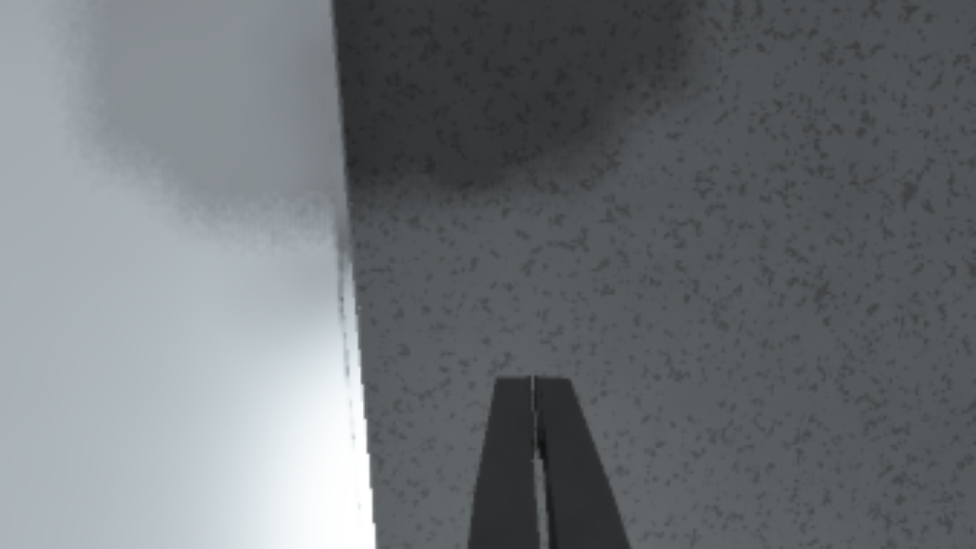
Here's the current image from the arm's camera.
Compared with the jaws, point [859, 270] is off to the right.
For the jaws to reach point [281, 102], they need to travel 6 cm left, 4 cm up and 5 cm forward.
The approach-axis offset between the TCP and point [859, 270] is 6 cm.
